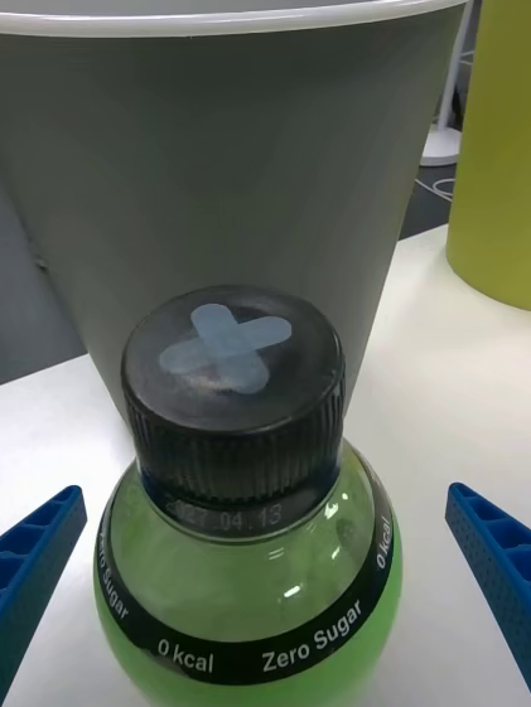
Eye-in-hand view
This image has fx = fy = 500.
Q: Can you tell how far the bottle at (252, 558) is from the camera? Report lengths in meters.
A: approx. 0.075 m
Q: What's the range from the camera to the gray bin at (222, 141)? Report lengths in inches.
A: approx. 5.5 in
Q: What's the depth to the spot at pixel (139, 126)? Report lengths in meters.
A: approx. 0.136 m
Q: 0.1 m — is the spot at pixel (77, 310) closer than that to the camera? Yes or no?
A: no
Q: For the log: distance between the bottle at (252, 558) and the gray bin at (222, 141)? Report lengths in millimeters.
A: approx. 112 mm
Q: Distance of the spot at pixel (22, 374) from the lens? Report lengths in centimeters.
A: approx. 135.5 cm
